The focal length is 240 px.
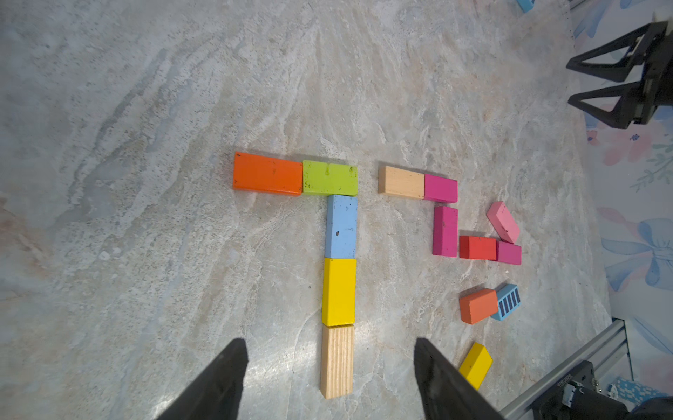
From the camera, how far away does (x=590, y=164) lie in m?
0.564

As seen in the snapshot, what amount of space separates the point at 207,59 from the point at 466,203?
35.4 centimetres

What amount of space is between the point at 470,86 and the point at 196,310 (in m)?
0.455

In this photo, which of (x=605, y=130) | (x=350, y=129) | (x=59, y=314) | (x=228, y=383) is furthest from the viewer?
(x=605, y=130)

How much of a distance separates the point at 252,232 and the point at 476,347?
0.330m

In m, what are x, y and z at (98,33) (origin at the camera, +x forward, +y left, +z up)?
(0.181, 0.179, 0.131)

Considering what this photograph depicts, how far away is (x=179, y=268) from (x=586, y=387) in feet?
2.270

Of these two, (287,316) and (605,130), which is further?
(605,130)

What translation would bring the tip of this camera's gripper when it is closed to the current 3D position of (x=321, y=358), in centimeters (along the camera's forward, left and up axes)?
(14.1, 1.0, -8.6)

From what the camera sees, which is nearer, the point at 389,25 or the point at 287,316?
the point at 287,316

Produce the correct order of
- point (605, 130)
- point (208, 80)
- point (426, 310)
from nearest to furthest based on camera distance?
point (208, 80)
point (426, 310)
point (605, 130)

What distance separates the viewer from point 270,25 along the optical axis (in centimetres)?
23.8

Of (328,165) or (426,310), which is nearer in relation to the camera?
(328,165)

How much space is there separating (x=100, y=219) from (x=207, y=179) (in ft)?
0.253

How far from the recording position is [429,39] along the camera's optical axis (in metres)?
0.335

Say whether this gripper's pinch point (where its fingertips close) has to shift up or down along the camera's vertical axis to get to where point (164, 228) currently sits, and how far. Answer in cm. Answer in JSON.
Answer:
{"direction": "up", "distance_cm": 3.9}

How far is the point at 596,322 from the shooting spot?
48.6 cm

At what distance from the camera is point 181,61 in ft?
0.666

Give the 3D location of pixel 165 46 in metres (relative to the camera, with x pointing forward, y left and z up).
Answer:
(0.199, 0.140, 0.133)

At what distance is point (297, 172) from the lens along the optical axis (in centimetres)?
22.3

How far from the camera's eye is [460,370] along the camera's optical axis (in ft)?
1.021

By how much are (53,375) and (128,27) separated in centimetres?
24.7

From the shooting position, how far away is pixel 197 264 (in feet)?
0.649

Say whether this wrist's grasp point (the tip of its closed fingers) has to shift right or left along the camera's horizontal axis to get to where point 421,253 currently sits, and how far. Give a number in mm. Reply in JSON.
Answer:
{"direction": "right", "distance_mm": 114}

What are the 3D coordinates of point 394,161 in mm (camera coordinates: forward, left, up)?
(292, -78, 60)

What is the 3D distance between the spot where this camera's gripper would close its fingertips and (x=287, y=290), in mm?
140

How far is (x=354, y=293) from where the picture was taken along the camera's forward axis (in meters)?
0.239
